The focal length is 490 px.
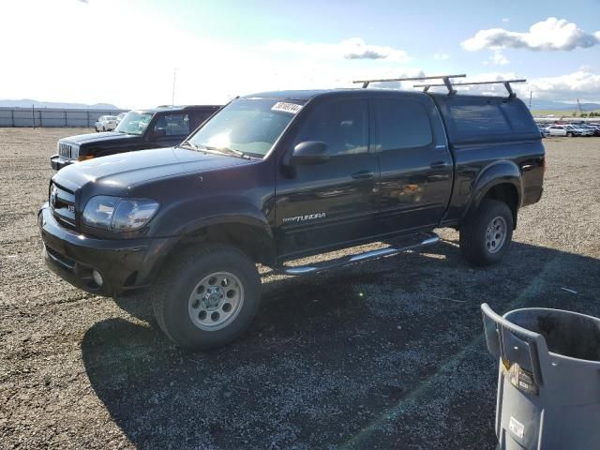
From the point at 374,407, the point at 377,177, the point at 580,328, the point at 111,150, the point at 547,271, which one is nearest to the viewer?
the point at 580,328

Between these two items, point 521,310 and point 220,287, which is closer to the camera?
point 521,310

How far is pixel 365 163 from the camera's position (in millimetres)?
4562

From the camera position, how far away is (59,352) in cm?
366

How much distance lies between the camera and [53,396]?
3121 millimetres

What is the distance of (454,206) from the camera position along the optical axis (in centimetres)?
555

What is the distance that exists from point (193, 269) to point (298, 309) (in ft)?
4.61

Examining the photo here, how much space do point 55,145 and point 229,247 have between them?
75.6 ft

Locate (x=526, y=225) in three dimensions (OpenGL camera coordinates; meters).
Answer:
(3.96, -0.01, -8.52)

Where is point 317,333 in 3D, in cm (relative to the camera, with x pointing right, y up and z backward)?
(15, -92, -411)

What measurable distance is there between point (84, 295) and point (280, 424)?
2728 mm

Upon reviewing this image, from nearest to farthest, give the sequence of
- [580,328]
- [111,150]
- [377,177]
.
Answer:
[580,328], [377,177], [111,150]

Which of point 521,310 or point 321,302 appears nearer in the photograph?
point 521,310

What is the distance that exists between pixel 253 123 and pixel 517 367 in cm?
314

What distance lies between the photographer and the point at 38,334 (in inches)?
154

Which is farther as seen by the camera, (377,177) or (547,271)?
(547,271)

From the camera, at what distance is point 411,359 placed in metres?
3.72

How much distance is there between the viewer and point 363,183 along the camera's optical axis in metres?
4.52

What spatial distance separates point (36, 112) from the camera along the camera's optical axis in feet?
147

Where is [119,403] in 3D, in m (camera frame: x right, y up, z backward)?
(-1.14, -1.13, -3.07)

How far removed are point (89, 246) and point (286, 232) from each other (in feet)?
5.05

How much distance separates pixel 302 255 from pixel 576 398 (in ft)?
8.35

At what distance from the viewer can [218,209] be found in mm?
3611
